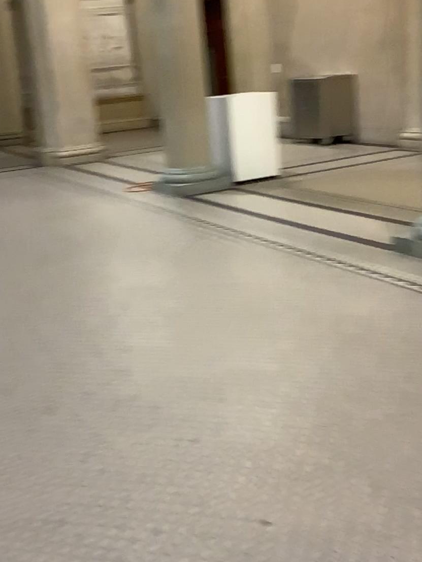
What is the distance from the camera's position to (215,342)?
14.1 ft

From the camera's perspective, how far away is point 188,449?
316cm

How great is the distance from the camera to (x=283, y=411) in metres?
3.42

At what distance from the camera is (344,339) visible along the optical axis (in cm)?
417

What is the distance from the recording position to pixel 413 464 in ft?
9.57

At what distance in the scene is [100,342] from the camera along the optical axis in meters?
4.41

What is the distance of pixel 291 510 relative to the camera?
2.70m
